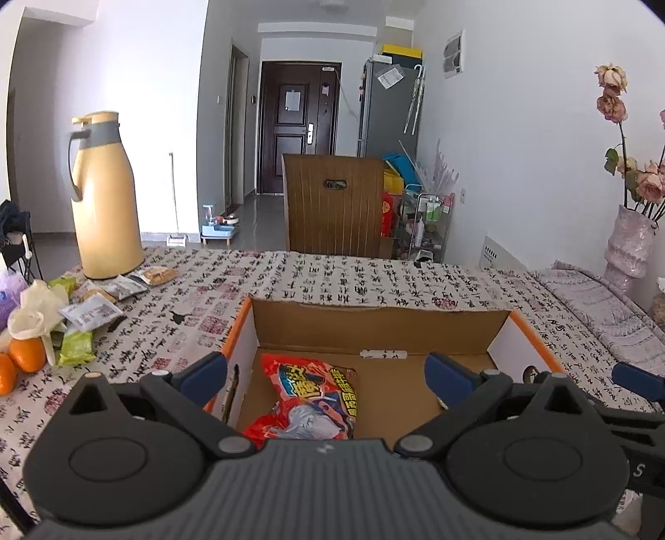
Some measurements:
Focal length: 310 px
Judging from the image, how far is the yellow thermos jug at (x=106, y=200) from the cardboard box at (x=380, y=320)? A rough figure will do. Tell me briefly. About 19 inches, straight-line.
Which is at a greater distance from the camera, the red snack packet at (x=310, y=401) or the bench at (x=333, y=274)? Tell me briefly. The bench is farther.
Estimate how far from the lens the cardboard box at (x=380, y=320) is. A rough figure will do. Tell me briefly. Roughly 14 inches.
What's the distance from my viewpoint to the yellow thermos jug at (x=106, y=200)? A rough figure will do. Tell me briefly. 17 inches from the camera.
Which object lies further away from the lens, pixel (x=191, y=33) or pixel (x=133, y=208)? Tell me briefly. Pixel (x=191, y=33) is more distant.
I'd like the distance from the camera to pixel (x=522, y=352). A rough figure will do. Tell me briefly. Looks like 12 inches.
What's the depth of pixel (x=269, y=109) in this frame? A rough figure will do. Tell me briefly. I'd estimate 160 inches.
